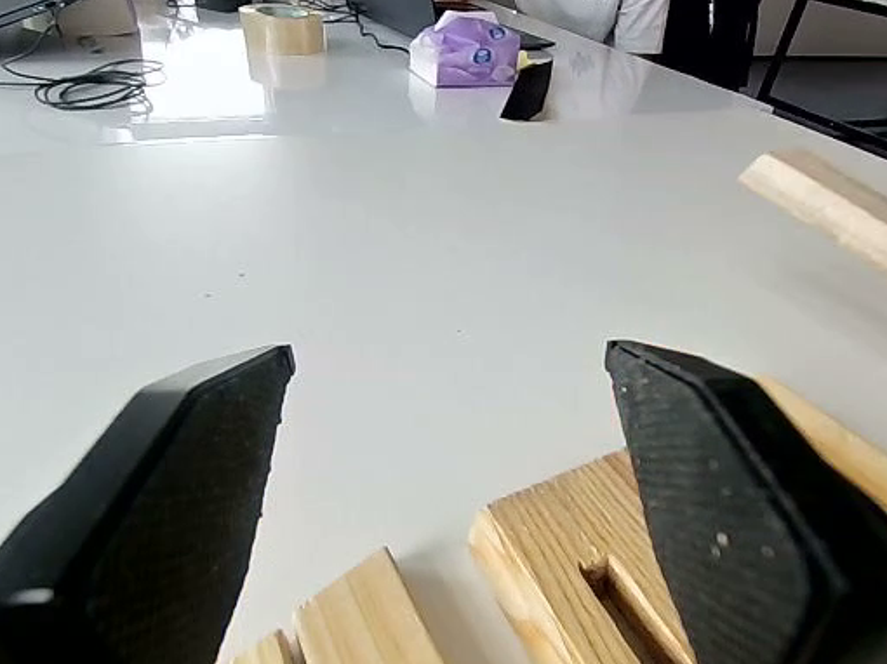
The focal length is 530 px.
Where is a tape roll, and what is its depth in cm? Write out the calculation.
Location: (279, 28)
Opposite edges: (244, 30), (322, 30)
Apparent size = 322 - 244 = 78 px
Physical size ≈ 10.7 cm
Distance from the camera = focal length · physical size / apparent size = 530 · 10.7 / 78 = 72.7 cm
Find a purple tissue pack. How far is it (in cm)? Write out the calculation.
Location: (468, 53)
Opposite edges: (409, 48), (519, 48)
Apparent size = 519 - 409 = 110 px
Physical size ≈ 14.2 cm
Distance from the camera = focal length · physical size / apparent size = 530 · 14.2 / 110 = 68.4 cm
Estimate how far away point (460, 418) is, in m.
0.25
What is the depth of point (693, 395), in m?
0.07
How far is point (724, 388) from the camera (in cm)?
6.9
